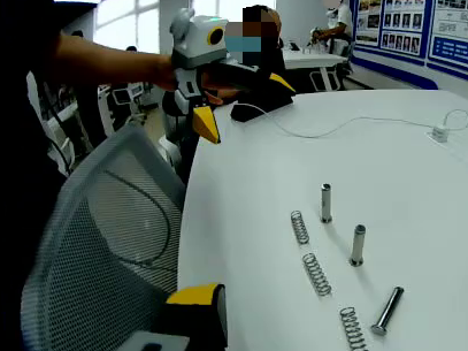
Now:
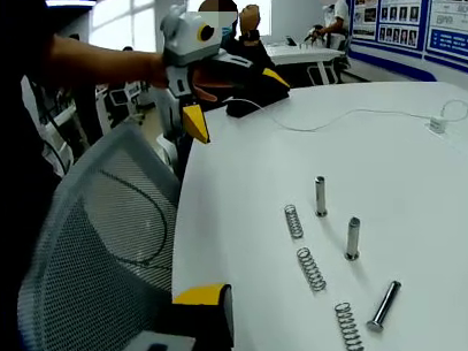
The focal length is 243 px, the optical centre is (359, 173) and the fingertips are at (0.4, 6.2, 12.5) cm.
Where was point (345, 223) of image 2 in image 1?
[351, 230]
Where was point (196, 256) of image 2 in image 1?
[201, 258]
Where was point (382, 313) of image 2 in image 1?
[385, 317]
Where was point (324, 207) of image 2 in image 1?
[329, 214]
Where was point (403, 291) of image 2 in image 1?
[406, 297]
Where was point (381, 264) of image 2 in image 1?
[385, 269]
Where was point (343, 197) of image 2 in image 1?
[346, 203]
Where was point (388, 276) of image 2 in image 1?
[391, 282]
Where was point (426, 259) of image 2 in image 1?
[428, 265]
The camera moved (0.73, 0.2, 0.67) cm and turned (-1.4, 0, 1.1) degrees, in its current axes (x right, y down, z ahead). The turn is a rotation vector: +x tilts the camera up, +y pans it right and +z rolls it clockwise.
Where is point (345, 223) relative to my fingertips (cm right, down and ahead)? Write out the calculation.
In image 1: (351, 230)
Lens distortion: small
Corrected for the turn = (351, 230) rotated by (1.4, 0, -1.1) degrees = (352, 224)
Parallax in x = 352 − 345 = 7 px, too small to triangulate
Depth by eye ≈ 31.8 cm
Right of the camera ≈ -1.8 cm
Down from the camera ≈ 6.7 cm
Offset = (right, down, depth) − fingertips = (-1.8, 6.7, 31.8) − (0.4, 6.2, 12.5) = (-2.2, 0.5, 19.3) cm
Is that point where the fingertips would close? no
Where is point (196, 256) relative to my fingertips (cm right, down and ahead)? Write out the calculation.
In image 1: (201, 258)
Lens distortion: too large to triangulate
Depth by eye ≈ 24.2 cm
Right of the camera ≈ -20.5 cm
Down from the camera ≈ 10.4 cm
Offset = (right, down, depth) − fingertips = (-20.5, 10.4, 24.2) − (0.4, 6.2, 12.5) = (-20.9, 4.2, 11.7) cm
Is that point where the fingertips would close? no
